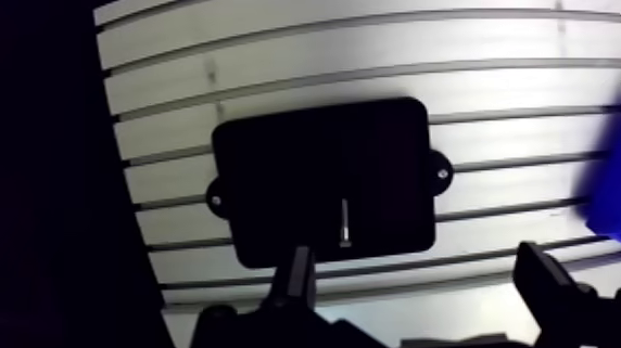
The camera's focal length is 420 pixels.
From this photo, how wide is the black tray located at (278, 163)? Report lengths in meters. Just the number. Answer: 0.150
Estimate how far from the lens the counter located at (319, 66) is. Report lengths in meters. Just the number. Answer: 0.365
Give me the longest visible dimension of the black tray located at (278, 163). Report lengths in meters. Just the number. Answer: 0.242
Along the viewing direction, how far away is the black tray located at (278, 163)? Report lengths in meters. Just the number. Answer: 0.384
Tell me how far it is between the black tray located at (278, 163) and the counter located at (319, 66). Report lengths in meters. Just the number. Answer: 0.097
